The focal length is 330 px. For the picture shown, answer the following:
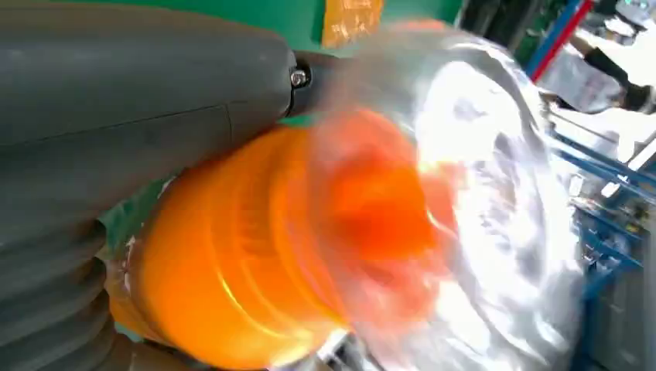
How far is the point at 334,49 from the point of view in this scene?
0.401 m

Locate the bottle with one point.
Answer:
[255,255]

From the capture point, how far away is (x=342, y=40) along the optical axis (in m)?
0.403
